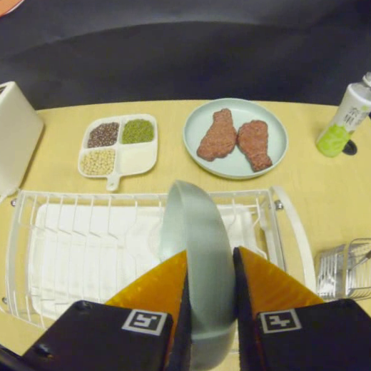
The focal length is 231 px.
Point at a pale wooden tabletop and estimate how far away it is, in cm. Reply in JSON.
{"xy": [323, 198], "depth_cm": 40.3}
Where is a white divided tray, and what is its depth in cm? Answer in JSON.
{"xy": [117, 144], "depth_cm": 43.1}
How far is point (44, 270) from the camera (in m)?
0.250
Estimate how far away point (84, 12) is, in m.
0.345
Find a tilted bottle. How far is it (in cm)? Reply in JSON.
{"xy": [347, 116], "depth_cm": 35.9}
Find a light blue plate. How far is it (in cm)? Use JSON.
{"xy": [195, 128], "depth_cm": 48.0}
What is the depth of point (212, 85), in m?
0.612
